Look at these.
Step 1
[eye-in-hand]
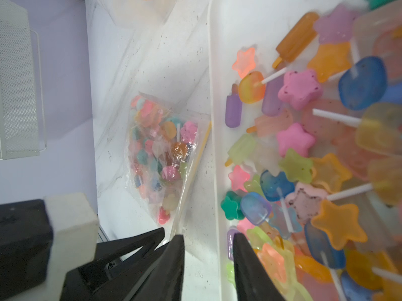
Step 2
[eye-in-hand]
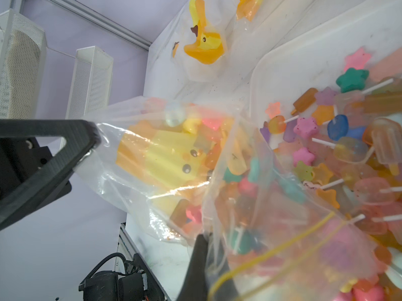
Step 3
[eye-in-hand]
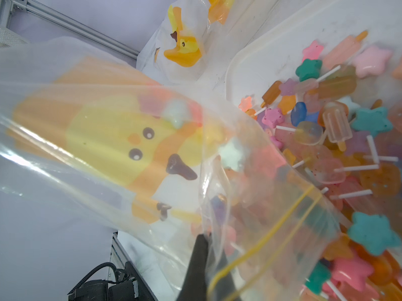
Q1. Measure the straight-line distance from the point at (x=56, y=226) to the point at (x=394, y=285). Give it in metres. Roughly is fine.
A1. 0.79 metres.

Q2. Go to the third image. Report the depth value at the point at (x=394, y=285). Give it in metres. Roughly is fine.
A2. 0.10 metres.

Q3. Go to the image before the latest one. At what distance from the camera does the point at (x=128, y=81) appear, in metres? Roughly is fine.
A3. 0.70 metres.

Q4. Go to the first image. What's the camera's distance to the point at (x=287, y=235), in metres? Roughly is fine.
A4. 0.11 metres.

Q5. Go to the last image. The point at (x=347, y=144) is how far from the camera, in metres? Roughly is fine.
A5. 0.13 metres.

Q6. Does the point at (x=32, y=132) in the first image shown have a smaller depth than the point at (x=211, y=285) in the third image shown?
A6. No.

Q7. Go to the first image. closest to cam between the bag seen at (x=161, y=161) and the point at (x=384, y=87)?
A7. The point at (x=384, y=87).

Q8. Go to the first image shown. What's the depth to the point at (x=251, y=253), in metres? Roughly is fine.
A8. 0.08 metres.

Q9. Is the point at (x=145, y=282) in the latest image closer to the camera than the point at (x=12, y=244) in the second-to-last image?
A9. Yes.

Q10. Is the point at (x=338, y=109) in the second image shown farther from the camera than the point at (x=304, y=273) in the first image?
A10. Yes.

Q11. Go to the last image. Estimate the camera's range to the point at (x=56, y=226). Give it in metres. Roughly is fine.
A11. 0.59 metres.

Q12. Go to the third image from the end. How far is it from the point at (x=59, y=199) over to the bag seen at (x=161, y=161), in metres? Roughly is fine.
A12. 0.13 metres.

